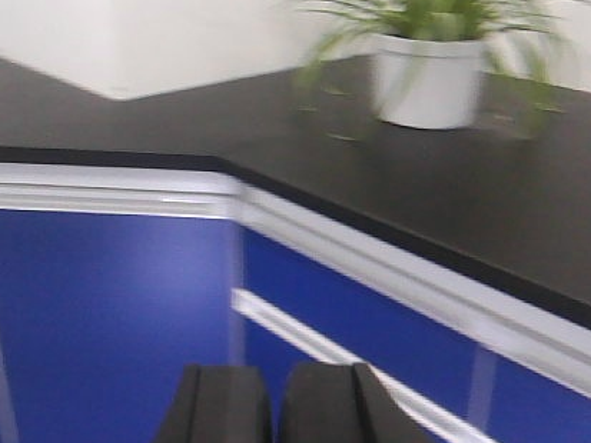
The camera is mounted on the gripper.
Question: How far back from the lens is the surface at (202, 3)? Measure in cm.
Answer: The depth is 115.3 cm.

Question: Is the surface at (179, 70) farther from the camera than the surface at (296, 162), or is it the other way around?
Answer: The farther one is the surface at (179, 70).

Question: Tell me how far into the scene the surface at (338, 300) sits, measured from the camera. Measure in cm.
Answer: Estimated at 84.9 cm.

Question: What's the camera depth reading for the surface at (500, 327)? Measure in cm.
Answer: Looks like 69.2 cm.

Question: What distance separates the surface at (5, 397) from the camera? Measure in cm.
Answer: Looks like 106.4 cm.

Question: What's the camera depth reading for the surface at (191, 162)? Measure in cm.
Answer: Around 91.4 cm.

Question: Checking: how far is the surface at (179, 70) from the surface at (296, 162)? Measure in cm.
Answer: Around 37.0 cm.

